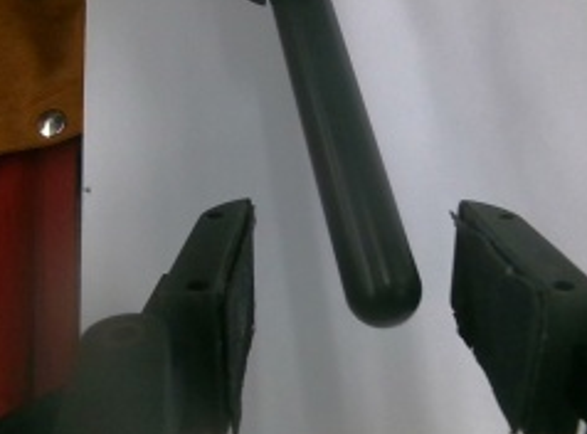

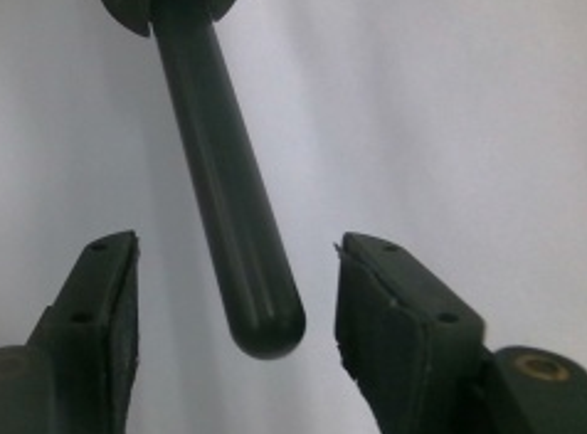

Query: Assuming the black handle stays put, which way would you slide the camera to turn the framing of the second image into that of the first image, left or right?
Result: left
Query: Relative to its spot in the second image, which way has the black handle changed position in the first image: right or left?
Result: right
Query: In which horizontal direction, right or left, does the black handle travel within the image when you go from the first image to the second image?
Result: left
